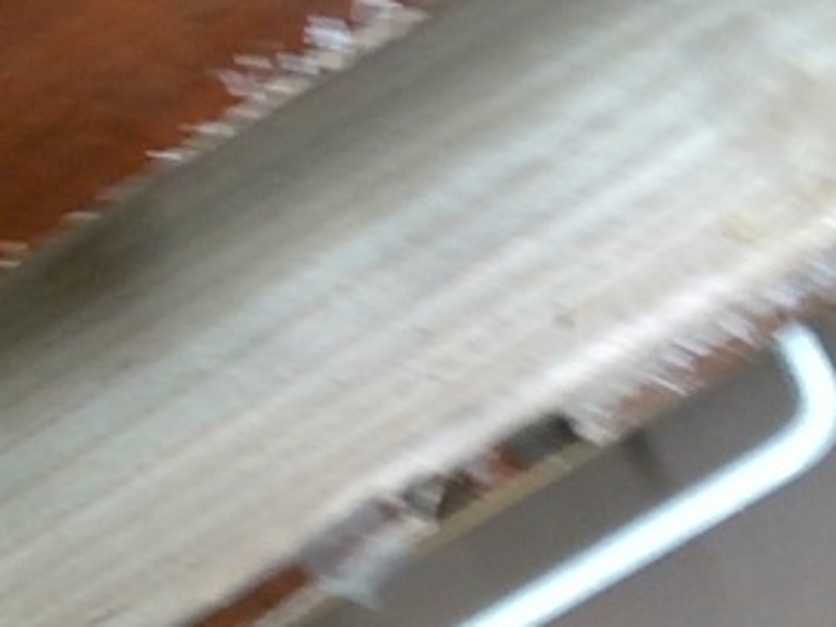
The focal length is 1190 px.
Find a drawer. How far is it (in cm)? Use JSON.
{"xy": [410, 284], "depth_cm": 30.9}
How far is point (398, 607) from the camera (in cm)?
44.8
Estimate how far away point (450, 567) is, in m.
0.45
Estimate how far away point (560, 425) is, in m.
0.26
